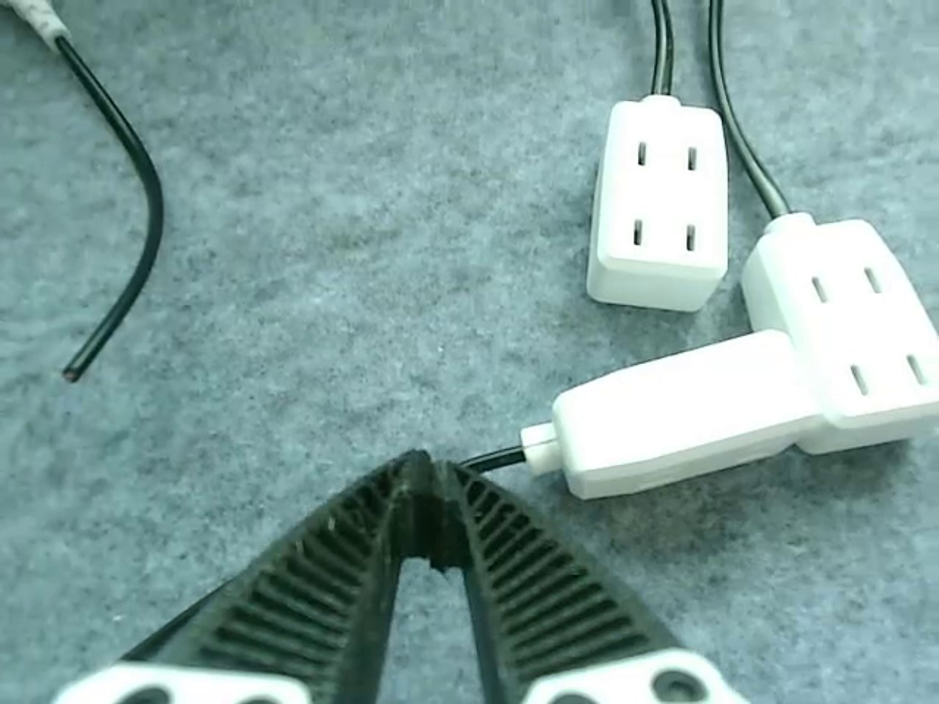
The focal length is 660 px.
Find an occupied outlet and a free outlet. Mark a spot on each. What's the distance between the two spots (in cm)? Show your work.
Occupied outlet: at (859, 330), depth: about 13.7 cm
Free outlet: at (658, 198), depth: about 15.4 cm
Offset across the image: about 4.9 cm
Depth offset = 15.4 - 13.7 = 1.7 cm
Distance = sqrt(offset across the image^2 + depth offset^2) = sqrt(4.9^2 + 1.7^2) = 5.2 cm
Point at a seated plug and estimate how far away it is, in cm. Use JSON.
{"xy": [682, 411], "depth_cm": 12.9}
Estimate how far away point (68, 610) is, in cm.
14.6
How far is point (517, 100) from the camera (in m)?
0.19
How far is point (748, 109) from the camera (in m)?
0.19
